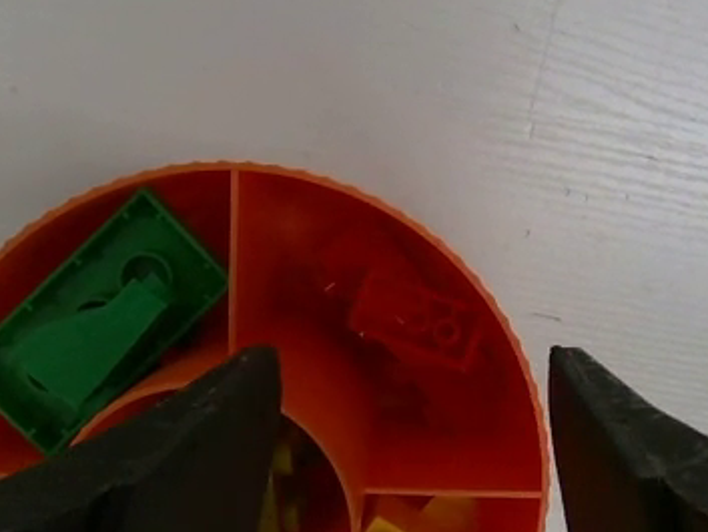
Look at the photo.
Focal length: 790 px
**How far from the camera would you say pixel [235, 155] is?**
Approximately 27.0 cm.

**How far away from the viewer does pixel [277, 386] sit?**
Approximately 15.5 cm.

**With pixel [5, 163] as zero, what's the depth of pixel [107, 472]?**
Approximately -18.7 cm.

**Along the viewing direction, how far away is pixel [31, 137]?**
Approximately 27.5 cm.

